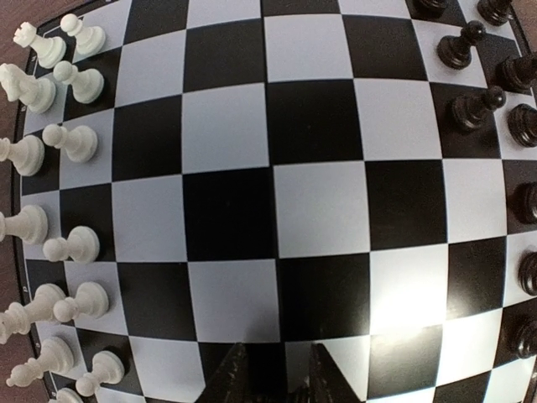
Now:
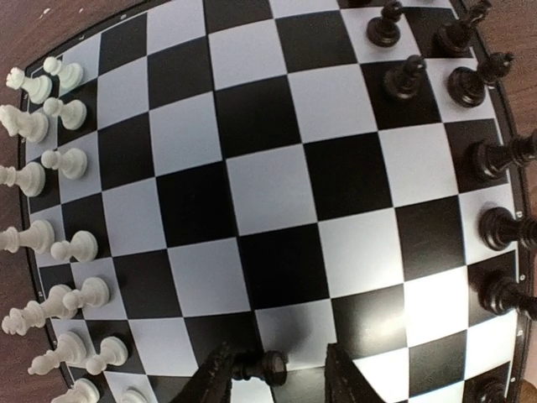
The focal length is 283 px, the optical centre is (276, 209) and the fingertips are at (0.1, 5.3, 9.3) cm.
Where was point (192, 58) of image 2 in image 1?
[242, 41]
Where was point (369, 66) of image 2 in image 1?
[438, 87]
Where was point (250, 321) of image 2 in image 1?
[277, 354]
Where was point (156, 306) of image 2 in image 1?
[165, 326]
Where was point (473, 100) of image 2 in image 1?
[531, 139]
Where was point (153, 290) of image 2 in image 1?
[164, 307]
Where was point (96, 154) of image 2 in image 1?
[109, 136]
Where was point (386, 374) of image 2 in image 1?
out of view
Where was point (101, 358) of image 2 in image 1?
[94, 377]
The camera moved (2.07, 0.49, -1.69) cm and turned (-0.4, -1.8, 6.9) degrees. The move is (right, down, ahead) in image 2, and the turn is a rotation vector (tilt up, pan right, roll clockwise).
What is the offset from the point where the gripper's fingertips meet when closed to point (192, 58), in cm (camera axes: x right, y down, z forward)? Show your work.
In image 1: (242, 41)
Lens distortion: too large to triangulate
Estimated depth ≈ 11.4 cm
Right of the camera ≈ -3.9 cm
Down from the camera ≈ -7.0 cm
Offset = (right, down, depth) - fingertips = (-3.9, -7.0, 11.4) - (0.1, 5.3, 9.3) = (-4.0, -12.3, 2.1) cm
Between the fingers? no
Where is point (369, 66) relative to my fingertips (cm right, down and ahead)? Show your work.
In image 1: (438, 87)
Lens distortion: too large to triangulate
Estimated depth ≈ 10.7 cm
Right of the camera ≈ 4.0 cm
Down from the camera ≈ -6.2 cm
Offset = (right, down, depth) - fingertips = (4.0, -6.2, 10.7) - (0.1, 5.3, 9.3) = (3.9, -11.5, 1.4) cm
Between the fingers? no
